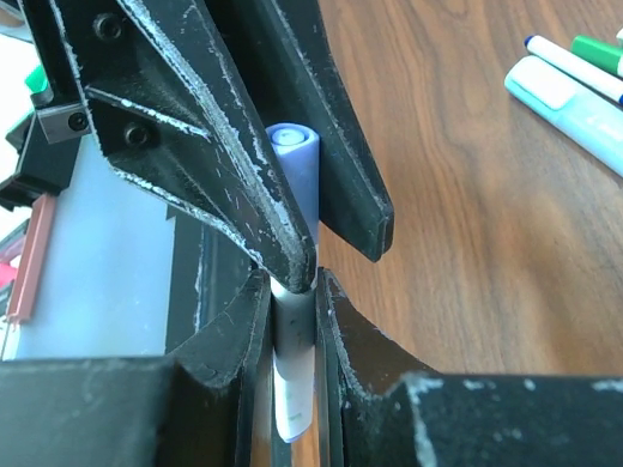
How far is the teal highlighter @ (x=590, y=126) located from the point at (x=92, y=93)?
Approx. 0.228 metres.
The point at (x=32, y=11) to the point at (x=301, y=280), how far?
Approx. 0.105 metres.
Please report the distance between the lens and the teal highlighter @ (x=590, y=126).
Approx. 0.235 metres.
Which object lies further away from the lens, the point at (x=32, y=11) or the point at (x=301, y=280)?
The point at (x=32, y=11).
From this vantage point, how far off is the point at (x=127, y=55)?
Approx. 0.121 metres.
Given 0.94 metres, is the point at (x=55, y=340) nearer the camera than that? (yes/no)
Yes.
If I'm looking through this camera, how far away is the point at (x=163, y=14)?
Approx. 0.089 metres.
